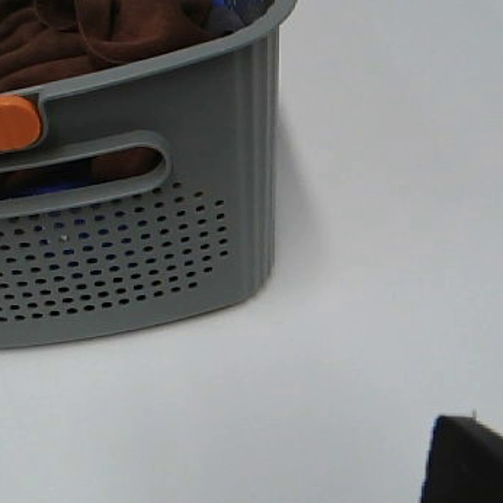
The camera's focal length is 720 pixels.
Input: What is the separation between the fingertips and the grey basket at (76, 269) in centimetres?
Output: 27.4 cm
